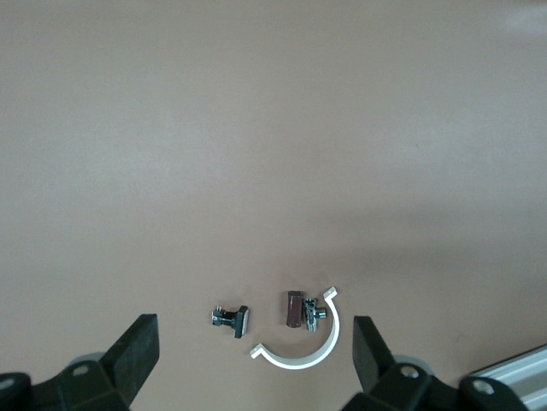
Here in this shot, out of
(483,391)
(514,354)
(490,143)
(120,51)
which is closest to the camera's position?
(483,391)

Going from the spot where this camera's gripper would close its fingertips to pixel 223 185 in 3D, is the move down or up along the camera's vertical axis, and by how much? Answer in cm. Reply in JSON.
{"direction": "up", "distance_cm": 10.5}

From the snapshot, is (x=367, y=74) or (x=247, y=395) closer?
(x=367, y=74)

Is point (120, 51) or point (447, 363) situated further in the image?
point (447, 363)

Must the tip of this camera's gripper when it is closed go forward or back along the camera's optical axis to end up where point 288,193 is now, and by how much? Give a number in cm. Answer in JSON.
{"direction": "forward", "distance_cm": 44.0}

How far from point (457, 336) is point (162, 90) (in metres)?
0.724

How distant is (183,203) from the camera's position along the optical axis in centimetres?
59.8

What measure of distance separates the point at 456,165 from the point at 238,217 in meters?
0.418

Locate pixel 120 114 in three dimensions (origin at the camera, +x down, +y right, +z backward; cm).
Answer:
(-16.7, -27.3, -57.9)

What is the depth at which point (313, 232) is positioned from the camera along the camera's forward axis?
613 mm

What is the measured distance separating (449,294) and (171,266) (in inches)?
21.00

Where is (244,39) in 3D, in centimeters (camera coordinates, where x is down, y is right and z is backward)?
(-29.6, -5.5, -57.7)

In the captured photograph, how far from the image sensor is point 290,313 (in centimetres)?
60.2

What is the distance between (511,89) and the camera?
60.7cm

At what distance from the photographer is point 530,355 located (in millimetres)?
643

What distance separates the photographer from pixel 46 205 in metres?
0.586

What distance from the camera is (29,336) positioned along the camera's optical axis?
1.985 feet

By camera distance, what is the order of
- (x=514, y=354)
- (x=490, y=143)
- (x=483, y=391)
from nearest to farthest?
1. (x=483, y=391)
2. (x=490, y=143)
3. (x=514, y=354)

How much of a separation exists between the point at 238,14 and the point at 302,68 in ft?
0.473

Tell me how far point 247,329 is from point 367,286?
240mm

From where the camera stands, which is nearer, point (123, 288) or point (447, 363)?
point (123, 288)

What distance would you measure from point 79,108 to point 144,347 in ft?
1.884

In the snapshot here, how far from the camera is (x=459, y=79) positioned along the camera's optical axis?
601 millimetres

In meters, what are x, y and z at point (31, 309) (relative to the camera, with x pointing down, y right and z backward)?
(0.183, -0.449, -0.601)

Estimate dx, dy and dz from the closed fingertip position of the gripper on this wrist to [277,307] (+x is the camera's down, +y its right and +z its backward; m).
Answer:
(0.123, 0.013, -0.459)

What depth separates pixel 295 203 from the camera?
1.991ft

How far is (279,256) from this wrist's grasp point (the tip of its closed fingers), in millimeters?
451
